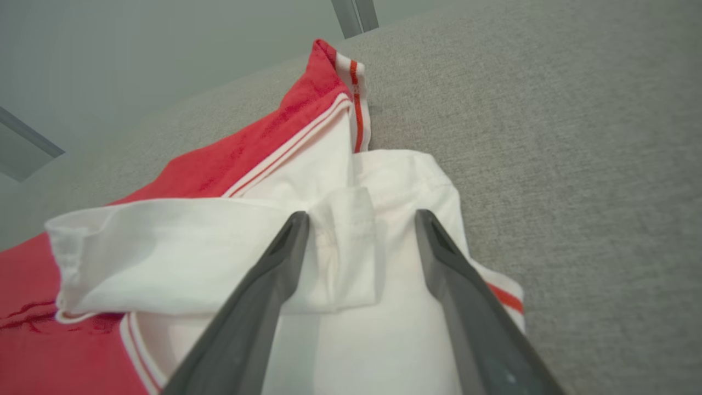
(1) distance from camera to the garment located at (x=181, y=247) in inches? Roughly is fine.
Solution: 5 inches
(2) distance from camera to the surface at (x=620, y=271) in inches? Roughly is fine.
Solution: 3 inches
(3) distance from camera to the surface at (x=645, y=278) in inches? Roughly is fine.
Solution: 3 inches
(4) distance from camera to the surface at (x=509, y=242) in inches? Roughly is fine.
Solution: 4 inches
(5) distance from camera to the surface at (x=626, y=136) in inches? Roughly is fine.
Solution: 4 inches
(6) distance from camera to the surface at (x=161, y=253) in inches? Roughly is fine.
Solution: 5 inches
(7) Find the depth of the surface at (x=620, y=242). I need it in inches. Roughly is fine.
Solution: 3 inches
